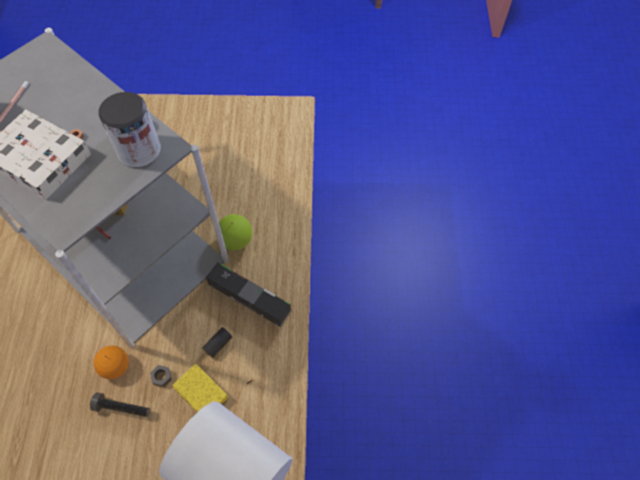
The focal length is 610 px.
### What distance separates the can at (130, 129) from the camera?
Depth: 95cm.

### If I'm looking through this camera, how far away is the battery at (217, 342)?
Looks like 129cm.

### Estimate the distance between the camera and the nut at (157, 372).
It's 128cm away.

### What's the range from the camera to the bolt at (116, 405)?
The depth is 123cm.

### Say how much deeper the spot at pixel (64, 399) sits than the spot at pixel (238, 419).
Just about 58cm.

